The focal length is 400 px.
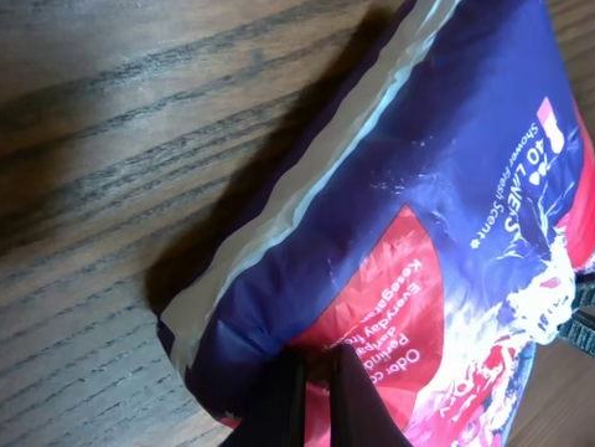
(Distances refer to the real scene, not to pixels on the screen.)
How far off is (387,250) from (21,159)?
8.7 cm

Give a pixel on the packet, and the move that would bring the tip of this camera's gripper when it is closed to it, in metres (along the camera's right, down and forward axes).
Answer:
[410, 224], offset (0.025, -0.034, 0.001)

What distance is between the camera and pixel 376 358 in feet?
0.313

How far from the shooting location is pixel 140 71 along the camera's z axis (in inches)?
4.00

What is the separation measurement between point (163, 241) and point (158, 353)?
0.117ft

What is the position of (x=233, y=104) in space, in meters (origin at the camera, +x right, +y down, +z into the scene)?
(-0.018, -0.034, 0.116)

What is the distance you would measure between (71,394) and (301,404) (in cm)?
7.8

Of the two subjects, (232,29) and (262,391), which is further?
(232,29)

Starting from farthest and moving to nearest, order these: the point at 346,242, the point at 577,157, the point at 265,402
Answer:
1. the point at 577,157
2. the point at 346,242
3. the point at 265,402

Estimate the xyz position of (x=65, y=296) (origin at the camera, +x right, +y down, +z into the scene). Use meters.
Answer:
(-0.060, 0.019, 0.107)

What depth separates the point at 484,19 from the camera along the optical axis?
109 mm

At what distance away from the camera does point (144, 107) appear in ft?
0.342

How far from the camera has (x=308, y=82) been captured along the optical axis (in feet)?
0.411

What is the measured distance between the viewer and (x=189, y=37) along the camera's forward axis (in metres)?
0.105

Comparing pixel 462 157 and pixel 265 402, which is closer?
pixel 265 402

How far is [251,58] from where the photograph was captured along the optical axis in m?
0.115

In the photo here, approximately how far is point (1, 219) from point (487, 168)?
12.1 centimetres

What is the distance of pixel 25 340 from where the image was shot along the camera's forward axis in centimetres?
10.5
